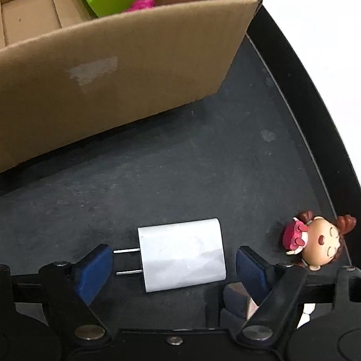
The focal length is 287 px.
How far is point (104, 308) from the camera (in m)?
0.16
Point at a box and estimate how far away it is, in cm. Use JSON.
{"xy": [51, 93], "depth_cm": 10.3}
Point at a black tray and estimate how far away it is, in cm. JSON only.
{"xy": [204, 167], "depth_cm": 19.4}
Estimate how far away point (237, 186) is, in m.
0.20
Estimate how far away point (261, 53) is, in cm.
22.5
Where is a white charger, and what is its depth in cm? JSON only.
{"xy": [181, 260], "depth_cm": 15.8}
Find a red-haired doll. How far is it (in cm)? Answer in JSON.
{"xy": [319, 241], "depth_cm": 16.8}
